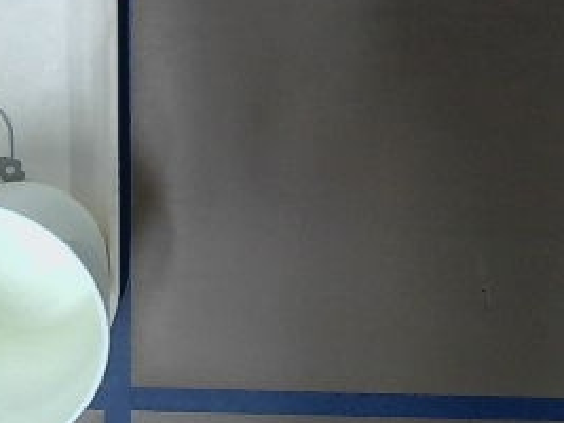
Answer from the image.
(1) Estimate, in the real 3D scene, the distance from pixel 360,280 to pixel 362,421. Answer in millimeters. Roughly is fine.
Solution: 58
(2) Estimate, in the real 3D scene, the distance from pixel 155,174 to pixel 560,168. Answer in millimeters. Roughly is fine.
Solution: 148
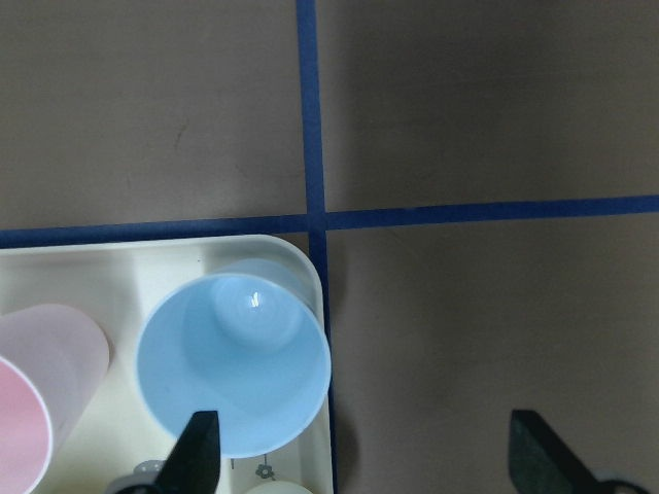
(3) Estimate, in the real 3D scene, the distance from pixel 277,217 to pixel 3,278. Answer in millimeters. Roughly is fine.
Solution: 154
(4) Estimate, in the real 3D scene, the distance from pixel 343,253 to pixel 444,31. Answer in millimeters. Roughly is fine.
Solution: 130
